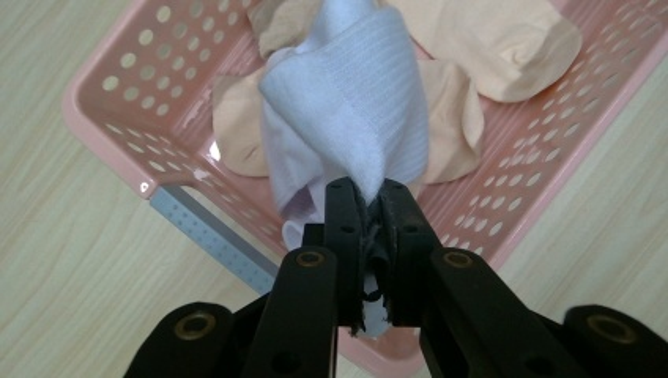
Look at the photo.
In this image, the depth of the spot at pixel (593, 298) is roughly 23.0 centimeters.
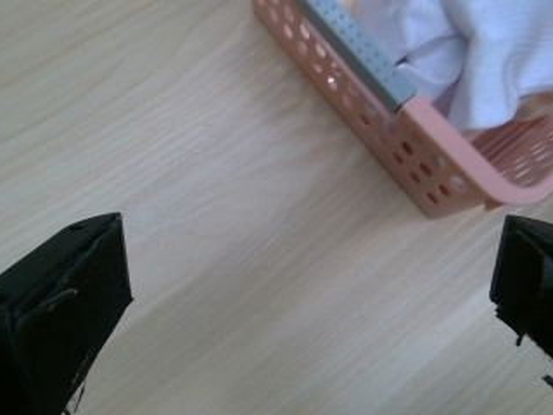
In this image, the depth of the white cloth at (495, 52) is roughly 17.3 centimeters.
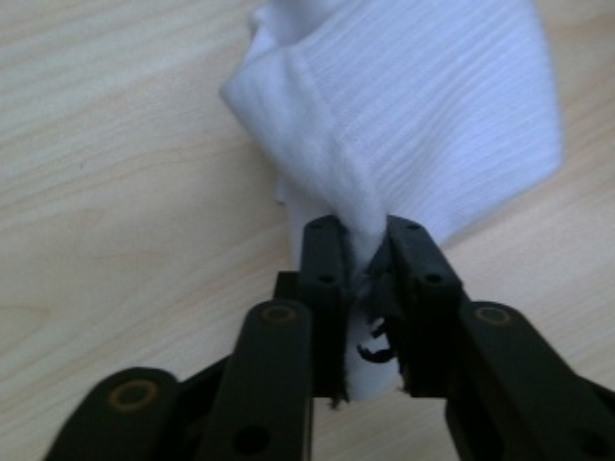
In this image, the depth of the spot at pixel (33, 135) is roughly 13.6 centimeters.
